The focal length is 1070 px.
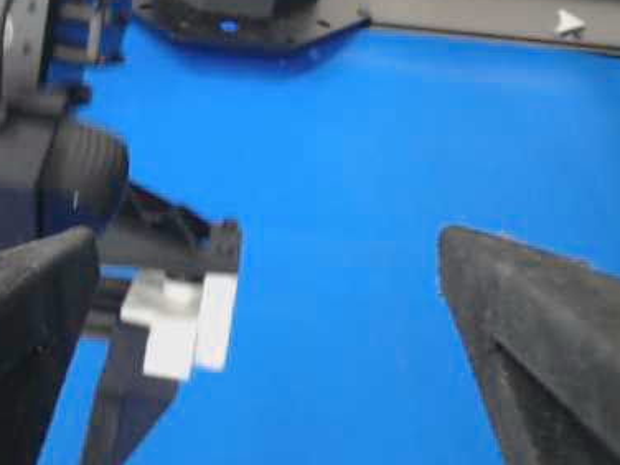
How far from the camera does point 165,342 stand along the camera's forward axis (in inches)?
12.04

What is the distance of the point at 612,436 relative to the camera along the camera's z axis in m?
0.107

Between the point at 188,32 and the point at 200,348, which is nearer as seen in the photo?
the point at 200,348

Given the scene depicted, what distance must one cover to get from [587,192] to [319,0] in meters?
0.244

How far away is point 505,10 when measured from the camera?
2.766ft

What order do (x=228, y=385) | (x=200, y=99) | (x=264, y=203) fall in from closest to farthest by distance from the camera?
(x=228, y=385)
(x=264, y=203)
(x=200, y=99)

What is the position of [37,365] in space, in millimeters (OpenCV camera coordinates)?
(-35, 17, 138)

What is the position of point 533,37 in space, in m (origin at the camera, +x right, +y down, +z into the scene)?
(0.167, -0.146, 0.800)

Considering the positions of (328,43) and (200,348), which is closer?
(200,348)

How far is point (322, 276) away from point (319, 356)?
0.199 feet

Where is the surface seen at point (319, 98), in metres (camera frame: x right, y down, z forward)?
(0.006, -0.089, 0.710)

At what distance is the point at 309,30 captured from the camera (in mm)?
746

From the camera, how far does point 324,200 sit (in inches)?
24.79

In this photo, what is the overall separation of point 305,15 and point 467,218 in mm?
215

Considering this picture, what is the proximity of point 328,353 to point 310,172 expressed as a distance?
0.149 metres

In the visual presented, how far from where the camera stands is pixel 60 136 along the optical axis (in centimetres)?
27.3

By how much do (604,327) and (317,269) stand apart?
1.565ft

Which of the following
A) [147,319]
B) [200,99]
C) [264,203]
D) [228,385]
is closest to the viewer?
[147,319]

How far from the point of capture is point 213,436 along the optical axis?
0.485 m

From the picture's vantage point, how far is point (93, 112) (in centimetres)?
66.5

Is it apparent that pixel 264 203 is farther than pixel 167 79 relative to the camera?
No

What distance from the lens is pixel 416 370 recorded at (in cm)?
53.6

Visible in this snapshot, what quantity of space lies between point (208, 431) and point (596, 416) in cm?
39.0
